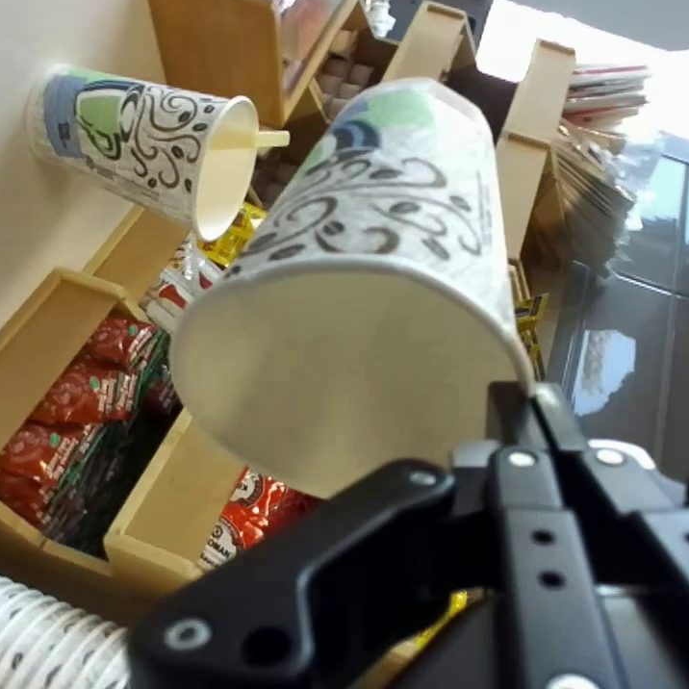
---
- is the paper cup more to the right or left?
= left
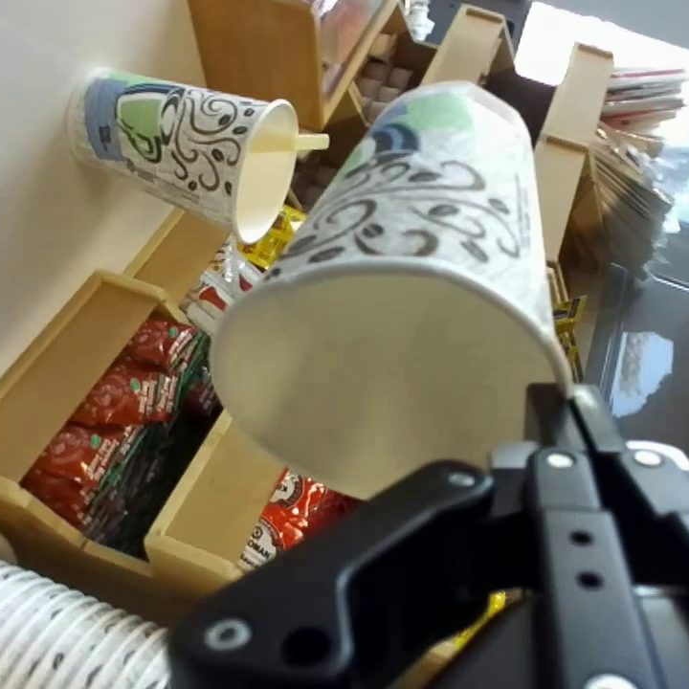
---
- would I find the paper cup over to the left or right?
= left
